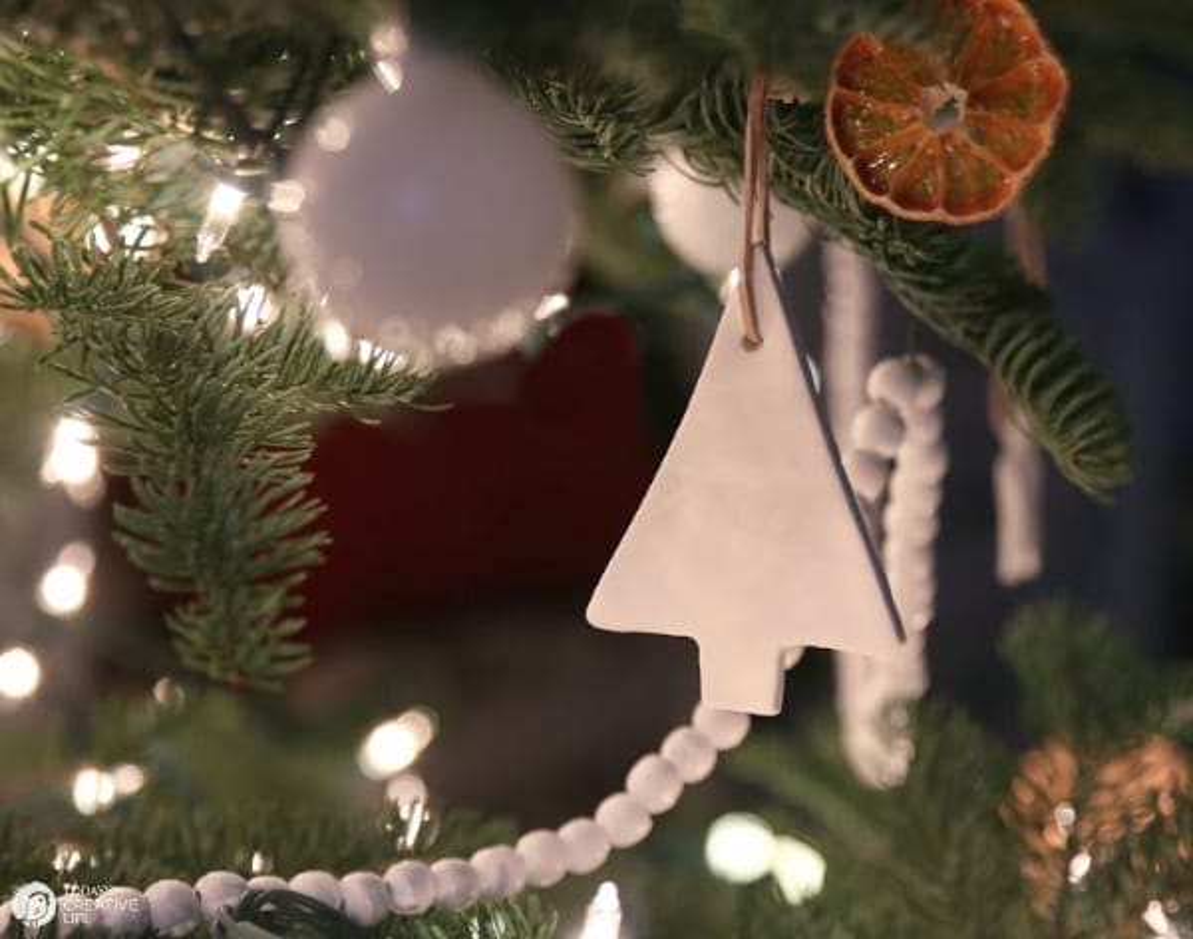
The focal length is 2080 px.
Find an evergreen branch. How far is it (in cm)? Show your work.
Pixel: (913, 275)
Edge pixels: (555, 96), (1128, 434)
Apparent size = sqrt((1128 - 555)^2 + (434 - 96)^2) = 665 px
Actual size ≈ 14.9 cm
Distance = focal length * actual size / apparent size = 2080 * 14.9 / 665 = 46.6 cm
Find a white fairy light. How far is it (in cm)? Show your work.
Pixel: (217, 219)
Edge pixels: (199, 261), (233, 186)
Apparent size = sqrt((233 - 199)^2 + (261 - 186)^2) = 82 px
Actual size ≈ 1.9 cm
Distance = focal length * actual size / apparent size = 2080 * 1.9 / 82 = 48.2 cm
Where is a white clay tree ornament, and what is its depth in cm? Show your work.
Pixel: (752, 524)
Edge pixels: (748, 711), (756, 245)
Apparent size = sqrt((756 - 748)^2 + (711 - 245)^2) = 466 px
Actual size ≈ 10.0 cm
Distance = focal length * actual size / apparent size = 2080 * 10.0 / 466 = 44.6 cm
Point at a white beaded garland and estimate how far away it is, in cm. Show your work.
Pixel: (490, 860)
Edge pixels: (0, 908), (794, 651)
Apparent size = sqrt((794 - 0)^2 + (908 - 651)^2) = 835 px
Actual size ≈ 20.5 cm
Distance = focal length * actual size / apparent size = 2080 * 20.5 / 835 = 51.1 cm
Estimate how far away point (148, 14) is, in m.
0.40
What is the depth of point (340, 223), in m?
0.40
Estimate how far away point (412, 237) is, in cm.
39.2
